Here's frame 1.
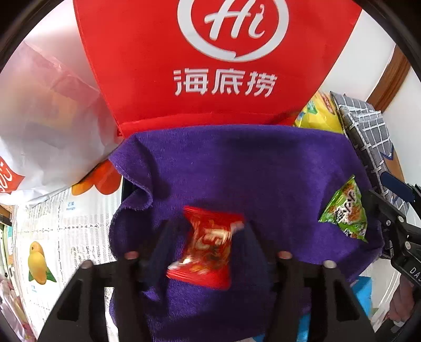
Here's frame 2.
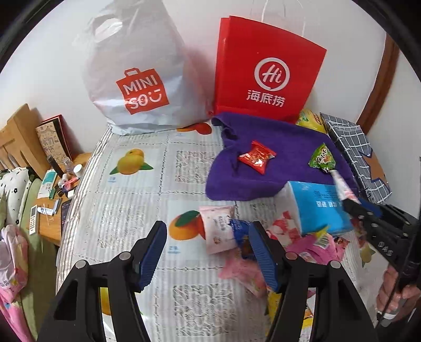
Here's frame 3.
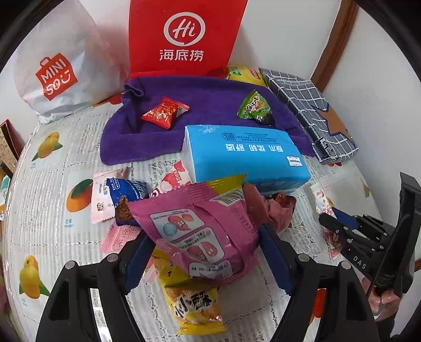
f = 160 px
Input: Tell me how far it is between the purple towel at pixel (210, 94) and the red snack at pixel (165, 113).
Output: About 148 mm.
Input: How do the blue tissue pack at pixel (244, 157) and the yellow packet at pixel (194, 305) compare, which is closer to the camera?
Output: the yellow packet
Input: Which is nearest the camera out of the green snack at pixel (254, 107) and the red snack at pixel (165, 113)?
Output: The red snack is closer to the camera.
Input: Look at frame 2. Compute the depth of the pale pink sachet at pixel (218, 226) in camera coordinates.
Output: 213 mm.
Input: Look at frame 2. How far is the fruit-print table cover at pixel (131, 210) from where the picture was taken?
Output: The depth is 233 mm.
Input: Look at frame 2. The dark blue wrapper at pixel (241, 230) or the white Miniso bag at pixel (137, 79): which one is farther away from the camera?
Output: It's the white Miniso bag.
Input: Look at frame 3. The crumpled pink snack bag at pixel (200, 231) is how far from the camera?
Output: 94 mm, roughly.
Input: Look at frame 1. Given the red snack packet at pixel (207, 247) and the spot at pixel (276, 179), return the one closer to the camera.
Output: It looks like the red snack packet at pixel (207, 247) is nearer.
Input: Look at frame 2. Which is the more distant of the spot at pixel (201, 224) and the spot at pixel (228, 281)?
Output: The spot at pixel (201, 224) is more distant.
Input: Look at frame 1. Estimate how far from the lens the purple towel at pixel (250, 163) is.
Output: Roughly 188 mm from the viewpoint.
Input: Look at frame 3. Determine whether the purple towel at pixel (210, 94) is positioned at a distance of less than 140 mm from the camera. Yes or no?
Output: No.
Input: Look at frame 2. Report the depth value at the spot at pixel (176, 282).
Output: The spot at pixel (176, 282) sits about 179 mm away.
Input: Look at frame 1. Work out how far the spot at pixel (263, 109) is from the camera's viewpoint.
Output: The depth is 157 mm.
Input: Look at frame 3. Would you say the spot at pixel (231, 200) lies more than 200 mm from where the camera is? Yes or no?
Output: No.
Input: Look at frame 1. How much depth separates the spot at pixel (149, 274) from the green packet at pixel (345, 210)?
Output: That's about 70 mm.
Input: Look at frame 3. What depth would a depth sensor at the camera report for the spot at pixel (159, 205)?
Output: Close to 94 mm.
